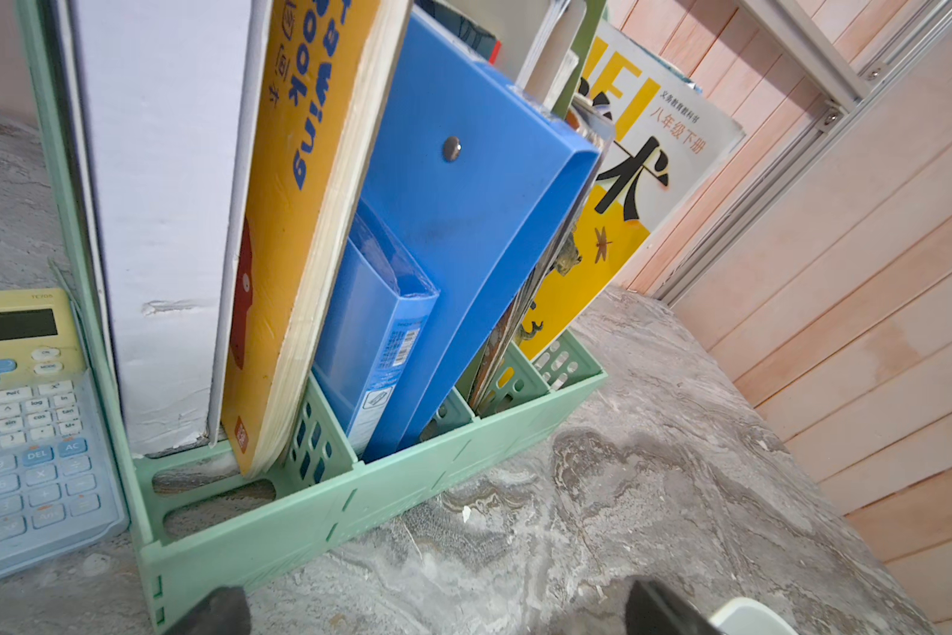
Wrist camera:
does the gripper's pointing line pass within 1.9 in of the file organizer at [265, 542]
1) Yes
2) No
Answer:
2) No
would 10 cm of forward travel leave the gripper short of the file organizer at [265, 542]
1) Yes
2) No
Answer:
2) No
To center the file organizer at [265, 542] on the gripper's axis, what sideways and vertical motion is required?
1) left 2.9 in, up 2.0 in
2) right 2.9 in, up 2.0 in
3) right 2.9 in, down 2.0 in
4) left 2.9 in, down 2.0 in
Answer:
4) left 2.9 in, down 2.0 in
